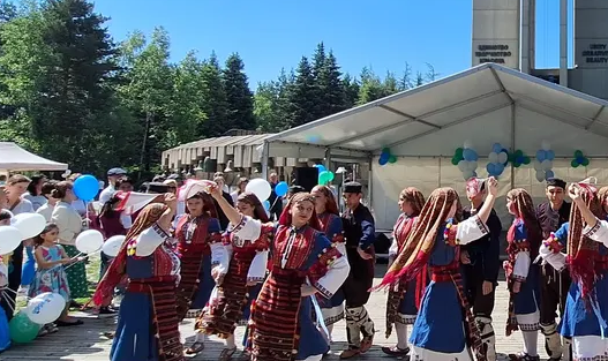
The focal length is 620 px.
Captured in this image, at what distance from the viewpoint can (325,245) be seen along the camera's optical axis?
450 centimetres

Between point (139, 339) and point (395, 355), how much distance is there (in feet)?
9.33

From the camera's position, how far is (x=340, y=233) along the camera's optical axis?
575cm

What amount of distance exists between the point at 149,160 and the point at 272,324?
41.9 m

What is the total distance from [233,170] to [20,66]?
2024cm

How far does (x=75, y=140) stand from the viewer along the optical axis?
36739 mm

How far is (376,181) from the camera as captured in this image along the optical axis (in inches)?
547

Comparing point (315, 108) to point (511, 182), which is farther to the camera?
point (315, 108)

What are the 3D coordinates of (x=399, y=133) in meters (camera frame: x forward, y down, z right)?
(12.10, -0.93, 1.89)

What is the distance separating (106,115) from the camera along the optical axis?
3666 cm

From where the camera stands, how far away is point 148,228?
4.67m

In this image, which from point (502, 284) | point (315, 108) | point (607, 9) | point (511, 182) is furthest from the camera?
point (315, 108)

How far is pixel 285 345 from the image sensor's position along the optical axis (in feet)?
14.6

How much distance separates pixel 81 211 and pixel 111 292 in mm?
4985

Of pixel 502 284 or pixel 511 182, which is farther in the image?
pixel 511 182

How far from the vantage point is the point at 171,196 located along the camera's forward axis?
5028 millimetres

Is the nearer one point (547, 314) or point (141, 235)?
point (141, 235)

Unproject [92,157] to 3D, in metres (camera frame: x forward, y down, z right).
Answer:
(37.33, -1.40, -11.52)

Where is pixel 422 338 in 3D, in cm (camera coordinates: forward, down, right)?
(433, 109, 83)

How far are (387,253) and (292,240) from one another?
334cm

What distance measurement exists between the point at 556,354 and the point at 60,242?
6.33 meters

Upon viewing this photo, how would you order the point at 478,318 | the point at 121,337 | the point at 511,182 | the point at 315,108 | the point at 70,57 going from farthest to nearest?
the point at 315,108 → the point at 70,57 → the point at 511,182 → the point at 478,318 → the point at 121,337

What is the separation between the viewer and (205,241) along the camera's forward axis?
6251 millimetres
